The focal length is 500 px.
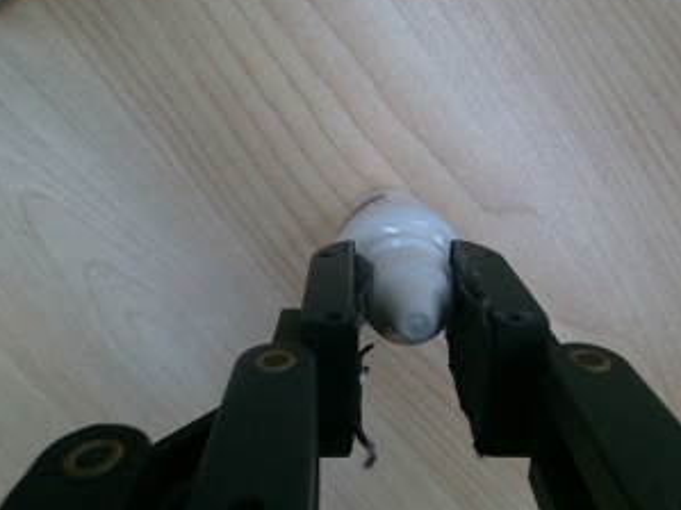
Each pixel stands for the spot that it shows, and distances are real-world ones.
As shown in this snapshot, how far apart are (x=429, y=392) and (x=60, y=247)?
0.134 m

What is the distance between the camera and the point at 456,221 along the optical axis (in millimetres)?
160

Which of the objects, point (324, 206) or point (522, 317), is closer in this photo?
point (522, 317)

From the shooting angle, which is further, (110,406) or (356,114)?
(110,406)

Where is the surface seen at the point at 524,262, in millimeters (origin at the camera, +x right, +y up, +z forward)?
(61, -3, 162)

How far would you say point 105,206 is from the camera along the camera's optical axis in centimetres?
16.3

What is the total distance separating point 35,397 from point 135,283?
58 mm

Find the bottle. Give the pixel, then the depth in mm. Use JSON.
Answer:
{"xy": [399, 251], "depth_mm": 105}

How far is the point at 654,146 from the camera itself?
0.152 m

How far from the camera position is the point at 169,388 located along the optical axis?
176mm

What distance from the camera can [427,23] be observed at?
14.8cm

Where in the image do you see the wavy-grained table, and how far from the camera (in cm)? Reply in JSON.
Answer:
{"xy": [108, 212], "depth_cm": 16.4}

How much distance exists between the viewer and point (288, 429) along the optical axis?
5.8cm

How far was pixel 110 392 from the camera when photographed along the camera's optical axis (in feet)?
0.582

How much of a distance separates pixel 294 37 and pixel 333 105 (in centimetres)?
2.3

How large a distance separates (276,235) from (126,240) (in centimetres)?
4.9

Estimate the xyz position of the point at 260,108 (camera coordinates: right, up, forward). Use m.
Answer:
(-0.024, 0.046, 0.155)

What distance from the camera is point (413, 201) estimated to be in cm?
13.1

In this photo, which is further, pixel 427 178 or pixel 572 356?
pixel 427 178
